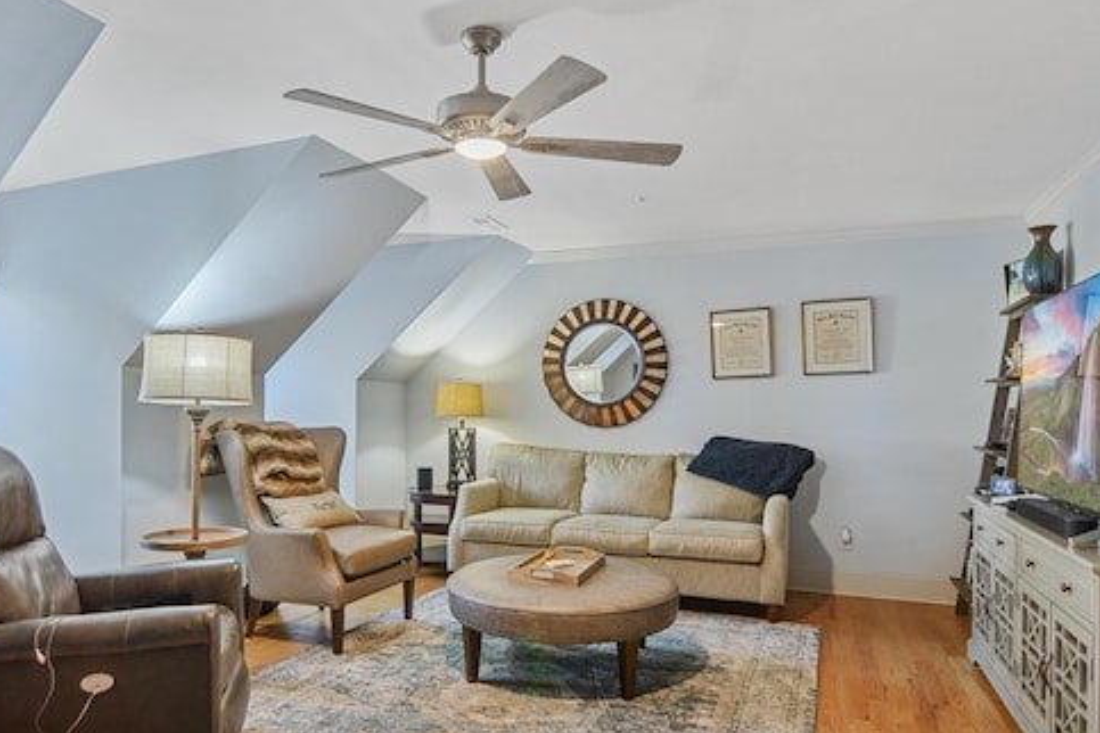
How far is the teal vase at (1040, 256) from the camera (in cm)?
349.2
